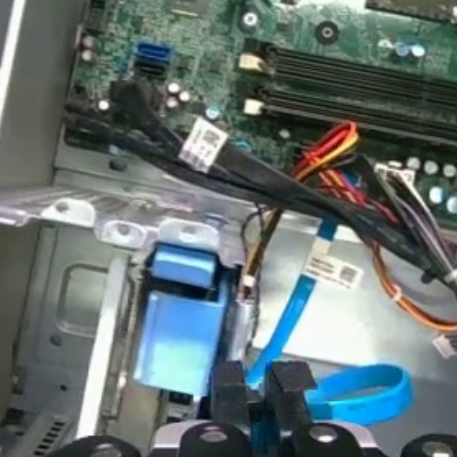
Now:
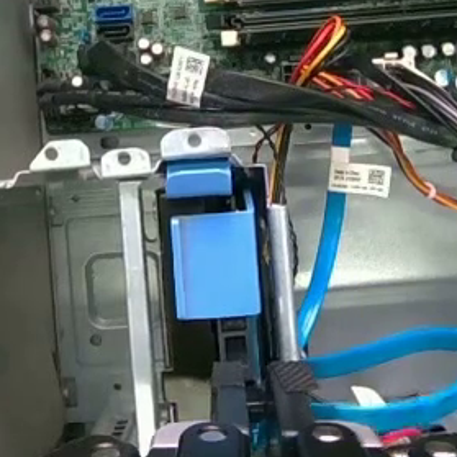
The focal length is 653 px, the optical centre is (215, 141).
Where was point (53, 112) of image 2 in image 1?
[74, 129]
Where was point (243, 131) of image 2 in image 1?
[239, 202]
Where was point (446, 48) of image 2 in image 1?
[447, 169]
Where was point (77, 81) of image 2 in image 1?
[104, 104]
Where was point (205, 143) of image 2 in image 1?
[198, 236]
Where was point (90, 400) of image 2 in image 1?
[36, 393]
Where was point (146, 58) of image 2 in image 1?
[172, 101]
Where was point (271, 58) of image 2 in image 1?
[285, 133]
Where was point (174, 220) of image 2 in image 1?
[153, 295]
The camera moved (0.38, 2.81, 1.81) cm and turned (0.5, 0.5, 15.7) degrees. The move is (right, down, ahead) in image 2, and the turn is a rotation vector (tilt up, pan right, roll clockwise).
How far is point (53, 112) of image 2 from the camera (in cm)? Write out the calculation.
Match in image 1: (74, 129)
Lens distortion: small
Corrected for the turn = (74, 129) rotated by (-0.5, -0.5, -15.7) degrees = (71, 174)
Disparity in y = 174 - 112 = 62 px
Pixels from centre = 174 - 141 = 33 px
Depth = (focal length * move down - pixels from centre * move ahead) / disparity = (653 * 2.81 - 33 * 1.81) / 62 = (1834.93 - 59.73) / 62 = 1775.2 / 62 = 28.6 cm
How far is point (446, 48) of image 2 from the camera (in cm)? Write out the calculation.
Match in image 1: (447, 169)
Lens distortion: small
Corrected for the turn = (447, 169) rotated by (-0.5, -0.5, -15.7) degrees = (440, 112)
Disparity in y = 112 - 48 = 64 px
Pixels from centre = 112 - 141 = -29 px
Depth = (focal length * move down - pixels from centre * move ahead) / disparity = (653 * 2.81 - (-29) * 1.81) / 64 = (1834.93 - (-52.49)) / 64 = 1887.42 / 64 = 29.5 cm
